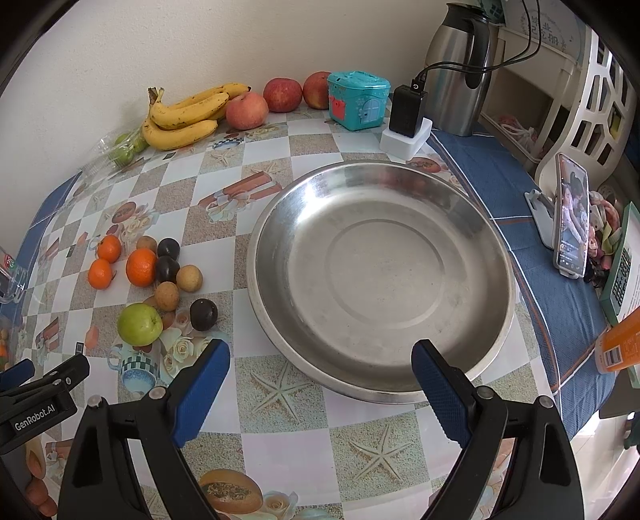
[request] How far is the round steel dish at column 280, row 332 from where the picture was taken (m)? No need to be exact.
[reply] 0.16 meters
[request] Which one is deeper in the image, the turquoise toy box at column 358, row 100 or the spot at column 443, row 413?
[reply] the turquoise toy box at column 358, row 100
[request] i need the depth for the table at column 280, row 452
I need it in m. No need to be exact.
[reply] 0.15 meters
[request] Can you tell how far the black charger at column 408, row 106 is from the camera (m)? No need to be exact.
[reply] 0.24 meters
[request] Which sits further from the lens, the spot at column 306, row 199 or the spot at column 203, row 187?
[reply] the spot at column 203, row 187
